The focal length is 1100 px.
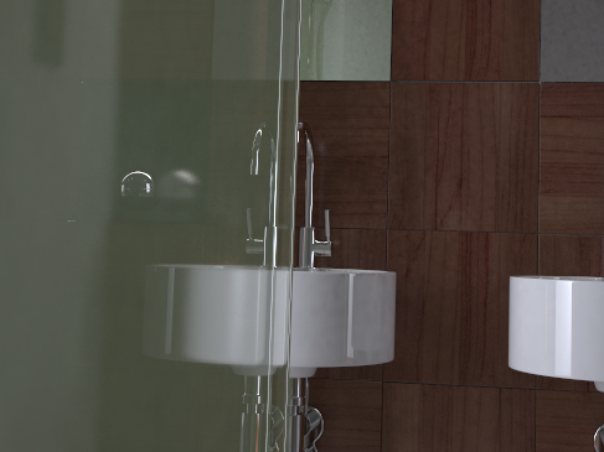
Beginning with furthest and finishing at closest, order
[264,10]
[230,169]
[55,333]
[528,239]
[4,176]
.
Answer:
1. [528,239]
2. [264,10]
3. [230,169]
4. [55,333]
5. [4,176]

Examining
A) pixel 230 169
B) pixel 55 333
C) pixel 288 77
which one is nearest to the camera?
pixel 55 333

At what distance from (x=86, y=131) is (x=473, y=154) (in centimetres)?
190

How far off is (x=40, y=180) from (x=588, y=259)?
196 centimetres

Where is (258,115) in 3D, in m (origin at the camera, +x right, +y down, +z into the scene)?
(-0.03, -0.07, 0.74)

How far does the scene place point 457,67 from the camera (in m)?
2.31

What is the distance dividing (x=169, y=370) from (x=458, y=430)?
1.80 meters

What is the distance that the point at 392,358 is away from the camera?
211 centimetres

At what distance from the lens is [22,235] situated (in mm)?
404

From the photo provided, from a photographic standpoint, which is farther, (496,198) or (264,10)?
(496,198)

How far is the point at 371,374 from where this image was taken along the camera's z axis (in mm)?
2334

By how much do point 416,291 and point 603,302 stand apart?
0.54 m

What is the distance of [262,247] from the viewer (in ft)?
2.49

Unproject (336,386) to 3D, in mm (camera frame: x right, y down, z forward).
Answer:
(74, 337, 2346)

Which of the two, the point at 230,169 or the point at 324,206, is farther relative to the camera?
the point at 324,206

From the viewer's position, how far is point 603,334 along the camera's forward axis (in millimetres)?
1845

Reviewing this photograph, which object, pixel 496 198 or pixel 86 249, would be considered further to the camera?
pixel 496 198

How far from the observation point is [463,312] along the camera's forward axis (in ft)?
7.54

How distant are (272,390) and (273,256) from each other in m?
0.10

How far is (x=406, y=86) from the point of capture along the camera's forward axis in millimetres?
2333

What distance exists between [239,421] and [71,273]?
0.29m

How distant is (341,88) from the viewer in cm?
236

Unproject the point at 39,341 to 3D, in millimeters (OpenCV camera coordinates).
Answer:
(-98, 43, 422)
